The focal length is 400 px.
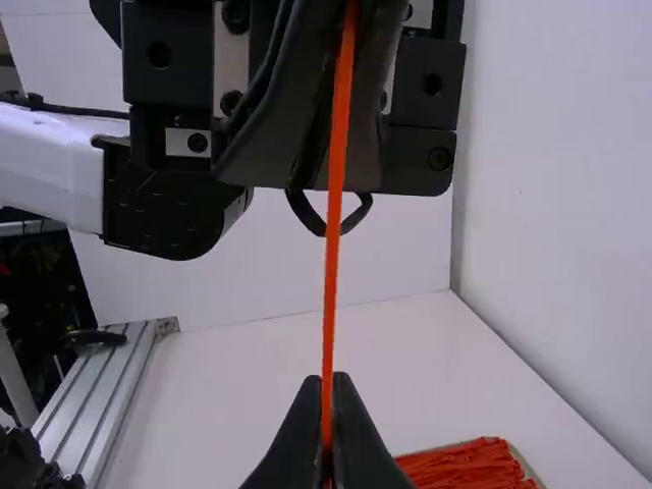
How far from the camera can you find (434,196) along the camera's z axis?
0.124m

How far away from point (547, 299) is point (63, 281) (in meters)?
1.670

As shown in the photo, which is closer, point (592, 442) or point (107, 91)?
point (592, 442)

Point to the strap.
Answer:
(332, 255)

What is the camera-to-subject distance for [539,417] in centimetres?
57.2

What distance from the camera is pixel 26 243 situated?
4.887 feet

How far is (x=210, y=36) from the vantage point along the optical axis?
114mm

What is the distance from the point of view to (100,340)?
0.735 metres

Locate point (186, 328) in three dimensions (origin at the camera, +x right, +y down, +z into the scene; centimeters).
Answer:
(-29.6, 16.7, 84.1)

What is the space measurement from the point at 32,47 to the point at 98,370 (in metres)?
0.536

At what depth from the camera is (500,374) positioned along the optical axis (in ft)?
2.168

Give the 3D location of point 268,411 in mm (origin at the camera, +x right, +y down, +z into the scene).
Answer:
(-91, 250, 615)

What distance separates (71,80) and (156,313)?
17.63 inches

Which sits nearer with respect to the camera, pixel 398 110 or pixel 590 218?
pixel 398 110

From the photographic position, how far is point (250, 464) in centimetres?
52.7

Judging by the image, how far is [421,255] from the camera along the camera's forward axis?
2.915 ft

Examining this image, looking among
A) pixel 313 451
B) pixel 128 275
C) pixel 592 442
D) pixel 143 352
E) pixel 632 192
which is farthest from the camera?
pixel 128 275

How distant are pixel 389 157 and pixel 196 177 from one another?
4.45 inches
